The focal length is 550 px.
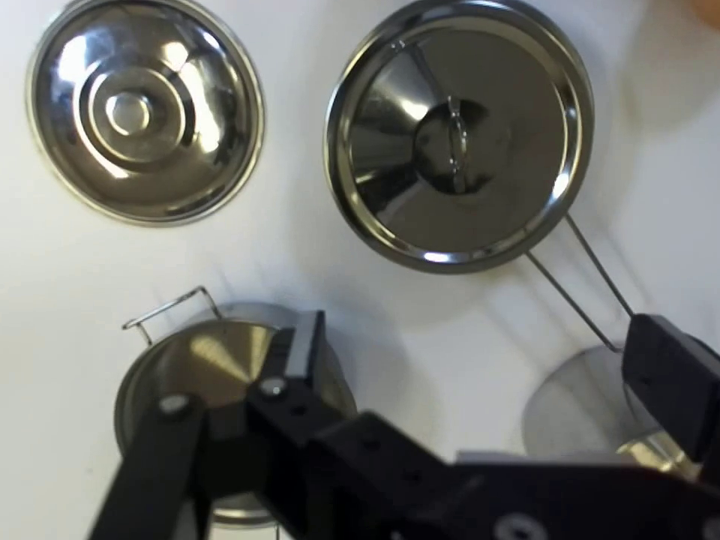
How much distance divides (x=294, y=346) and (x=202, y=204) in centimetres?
11.4

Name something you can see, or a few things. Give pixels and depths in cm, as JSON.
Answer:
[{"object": "knobbed lid", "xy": [144, 115], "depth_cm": 21.7}]

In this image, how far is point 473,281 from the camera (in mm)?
243

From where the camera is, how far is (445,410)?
26.3 cm

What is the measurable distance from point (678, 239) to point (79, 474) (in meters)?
0.303

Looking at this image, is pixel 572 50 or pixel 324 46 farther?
pixel 324 46

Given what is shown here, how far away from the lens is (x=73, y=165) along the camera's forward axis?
22.5 centimetres

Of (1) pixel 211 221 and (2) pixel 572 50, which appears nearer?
(2) pixel 572 50

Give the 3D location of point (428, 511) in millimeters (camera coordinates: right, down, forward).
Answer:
(10, 34, 77)

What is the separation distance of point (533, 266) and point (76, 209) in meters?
0.197

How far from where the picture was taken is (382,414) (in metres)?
0.264

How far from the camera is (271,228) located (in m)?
0.237

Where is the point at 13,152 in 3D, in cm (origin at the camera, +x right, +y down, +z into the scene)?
(-14.1, -4.8, 22.7)

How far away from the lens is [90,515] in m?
0.285

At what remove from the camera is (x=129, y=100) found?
215 mm

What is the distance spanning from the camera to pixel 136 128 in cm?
21.8

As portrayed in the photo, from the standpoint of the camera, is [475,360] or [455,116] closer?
[455,116]

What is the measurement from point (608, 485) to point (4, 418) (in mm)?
277
